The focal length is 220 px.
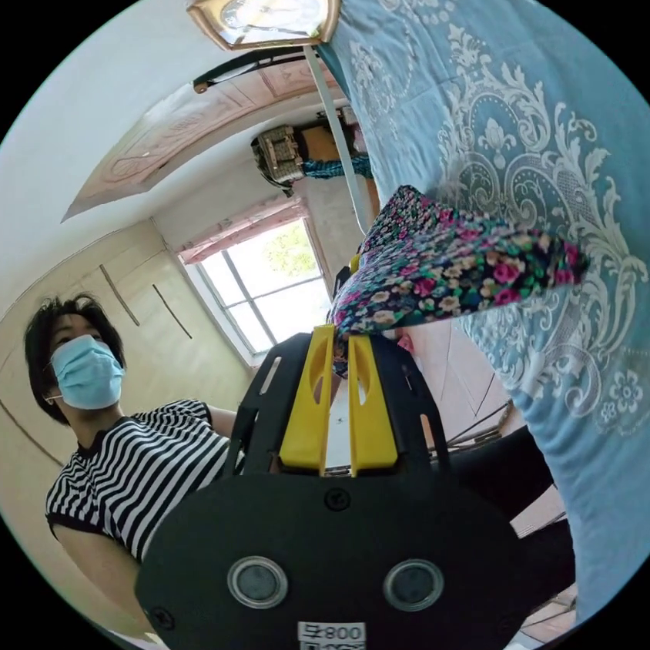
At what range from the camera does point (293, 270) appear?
2.725 metres

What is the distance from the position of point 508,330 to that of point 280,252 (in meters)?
2.646

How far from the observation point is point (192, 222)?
7.149 feet

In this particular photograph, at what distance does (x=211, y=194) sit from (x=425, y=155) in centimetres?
255.4

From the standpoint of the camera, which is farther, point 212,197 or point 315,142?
point 212,197

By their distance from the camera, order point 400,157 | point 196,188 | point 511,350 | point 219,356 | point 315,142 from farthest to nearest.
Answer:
1. point 219,356
2. point 196,188
3. point 315,142
4. point 400,157
5. point 511,350

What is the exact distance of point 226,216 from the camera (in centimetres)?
216.4

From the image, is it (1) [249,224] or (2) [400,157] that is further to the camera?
(1) [249,224]

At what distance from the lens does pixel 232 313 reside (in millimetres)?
3162

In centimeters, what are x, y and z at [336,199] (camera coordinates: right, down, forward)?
(10.8, -132.5, 206.3)

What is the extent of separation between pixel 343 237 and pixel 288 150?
1.145 meters

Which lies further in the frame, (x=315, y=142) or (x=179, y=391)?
(x=179, y=391)

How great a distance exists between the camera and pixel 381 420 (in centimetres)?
6.8

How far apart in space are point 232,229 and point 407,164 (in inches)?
93.52

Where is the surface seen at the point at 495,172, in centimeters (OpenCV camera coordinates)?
(17.9, -16.6, 15.1)

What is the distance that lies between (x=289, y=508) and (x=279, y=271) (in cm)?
285.2

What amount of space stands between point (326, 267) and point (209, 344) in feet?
6.307

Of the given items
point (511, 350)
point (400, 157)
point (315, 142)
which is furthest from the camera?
point (315, 142)

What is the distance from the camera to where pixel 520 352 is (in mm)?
200

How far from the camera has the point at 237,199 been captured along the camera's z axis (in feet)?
6.748

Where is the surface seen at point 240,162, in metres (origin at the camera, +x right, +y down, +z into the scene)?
(-0.896, -1.711, 1.808)

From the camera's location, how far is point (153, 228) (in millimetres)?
2116

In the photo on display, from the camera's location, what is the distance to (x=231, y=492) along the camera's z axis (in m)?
0.043
